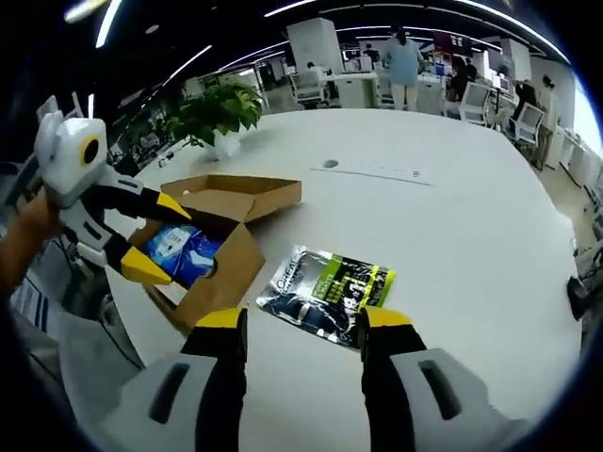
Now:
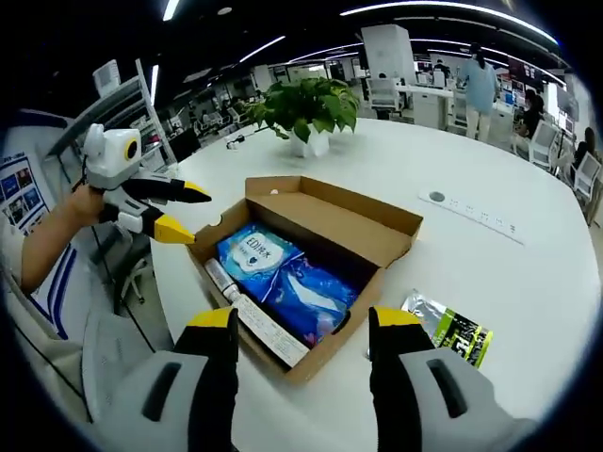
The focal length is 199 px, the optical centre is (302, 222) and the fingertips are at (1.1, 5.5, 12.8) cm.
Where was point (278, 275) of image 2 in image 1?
[182, 252]
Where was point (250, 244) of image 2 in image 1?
[169, 237]
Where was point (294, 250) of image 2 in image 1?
[195, 231]
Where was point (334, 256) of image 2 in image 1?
[226, 230]
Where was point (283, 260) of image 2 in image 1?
[187, 240]
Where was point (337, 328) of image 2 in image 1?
[210, 273]
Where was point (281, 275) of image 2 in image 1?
[184, 251]
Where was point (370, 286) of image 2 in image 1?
[231, 237]
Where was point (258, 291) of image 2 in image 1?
[171, 267]
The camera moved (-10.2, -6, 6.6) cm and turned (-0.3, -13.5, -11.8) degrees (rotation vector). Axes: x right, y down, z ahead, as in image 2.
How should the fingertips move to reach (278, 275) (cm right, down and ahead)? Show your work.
Match in image 1: (182, 252)
Lens distortion: noticeable, but triangulation still works here
With the camera's turn undone = (182, 252) rotated by (0.3, 13.5, 11.8) degrees = (236, 230)
Parallax in y = 230 - 275 = -45 px
Pixels from centre = 230 - 222 = 8 px
Depth = (focal length * move down - pixels from centre * move ahead) / parallax = (199 * (-6) - 8 * 6.6) / (-45) = (-1194 - 52.8) / (-45) = -1246.8 / (-45) = 27.7 cm
Right of the camera ≈ -3.4 cm
Down from the camera ≈ 7.6 cm
From the fingertips = (right, down, depth) - fingertips = (-3.4, 7.6, 27.7) - (1.1, 5.5, 12.8) = (-4.5, 2.1, 14.9) cm
Between the fingers? no
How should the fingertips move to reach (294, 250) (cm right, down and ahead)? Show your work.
Match in image 1: (195, 231)
Lens distortion: too large to triangulate
Depth by eye ≈ 30.1 cm
Right of the camera = (x - centre x) * depth / focal length = (294 - 302) * 30.1 / 199 = -1.2 cm
Down from the camera = (y - centre y) * depth / focal length = (250 - 222) * 30.1 / 199 = 4.2 cm
From the fingertips = (right, down, depth) - fingertips = (-1.2, 4.2, 30.1) - (1.1, 5.5, 12.8) = (-2.3, -1.3, 17.3) cm
Between the fingers? no
